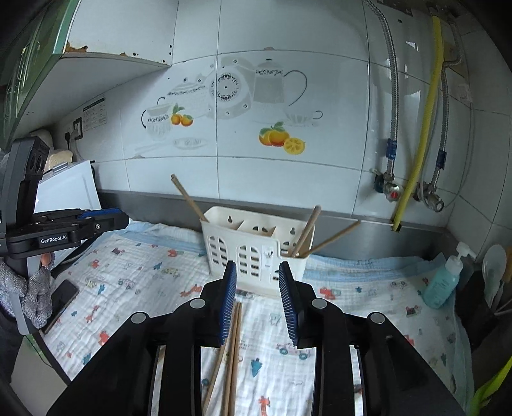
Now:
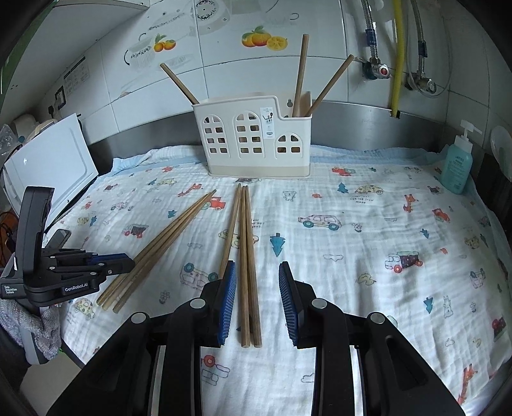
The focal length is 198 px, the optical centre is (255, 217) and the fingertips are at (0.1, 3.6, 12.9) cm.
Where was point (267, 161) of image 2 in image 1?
[262, 283]
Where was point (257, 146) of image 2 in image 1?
[255, 271]
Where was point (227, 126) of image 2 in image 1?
[231, 250]
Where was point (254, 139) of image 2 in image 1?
[253, 266]
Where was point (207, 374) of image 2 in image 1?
out of view
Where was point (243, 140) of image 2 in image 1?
[243, 264]
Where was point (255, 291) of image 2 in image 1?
[234, 398]
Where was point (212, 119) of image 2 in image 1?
[217, 239]
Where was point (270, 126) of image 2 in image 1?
[269, 261]
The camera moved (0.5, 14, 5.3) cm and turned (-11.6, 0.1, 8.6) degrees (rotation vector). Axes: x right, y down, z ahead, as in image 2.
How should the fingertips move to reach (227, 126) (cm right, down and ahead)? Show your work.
In image 1: (231, 250)
Lens distortion: too large to triangulate
Depth ~ 29.1 cm
Right of the camera ~ -4.4 cm
Down from the camera ~ -14.7 cm
From the fingertips = (right, down, depth) - fingertips = (-4.4, -14.7, 29.1) - (0.1, 3.6, 12.9) = (-4.5, -18.3, 16.2) cm
Between the fingers? no
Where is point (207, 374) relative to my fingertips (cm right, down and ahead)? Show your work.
In image 1: out of view, so can't triangulate
Depth ~ 12.1 cm
Right of the camera ~ -3.9 cm
Down from the camera ~ 12.9 cm
From the fingertips = (right, down, depth) - fingertips = (-3.9, 12.9, 12.1) - (0.1, 3.6, 12.9) = (-4.0, 9.3, -0.8) cm
Between the fingers? no
